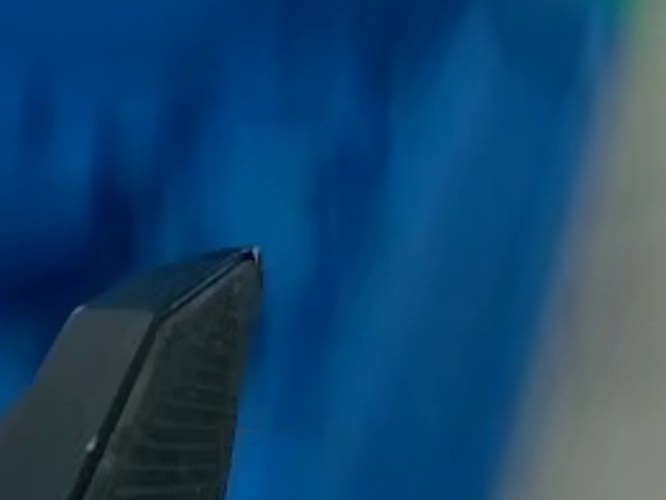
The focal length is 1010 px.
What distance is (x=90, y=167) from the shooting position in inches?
8.44

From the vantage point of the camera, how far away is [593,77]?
0.584 ft

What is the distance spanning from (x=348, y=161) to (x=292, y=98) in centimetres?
1.7

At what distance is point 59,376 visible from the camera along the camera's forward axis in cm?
7.3

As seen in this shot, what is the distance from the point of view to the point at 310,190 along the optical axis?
0.193m

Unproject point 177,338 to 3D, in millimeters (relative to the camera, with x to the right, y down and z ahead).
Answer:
(-11, 7, 78)

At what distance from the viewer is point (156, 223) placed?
20.6 cm

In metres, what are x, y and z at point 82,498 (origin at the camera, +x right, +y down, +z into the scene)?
(-0.015, 0.015, 0.064)

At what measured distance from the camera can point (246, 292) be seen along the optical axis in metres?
0.101

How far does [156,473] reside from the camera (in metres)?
0.074

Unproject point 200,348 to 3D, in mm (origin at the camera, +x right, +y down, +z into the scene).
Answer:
(-10, 8, 84)

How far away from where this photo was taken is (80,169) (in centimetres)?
21.6

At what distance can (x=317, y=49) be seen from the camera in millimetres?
190
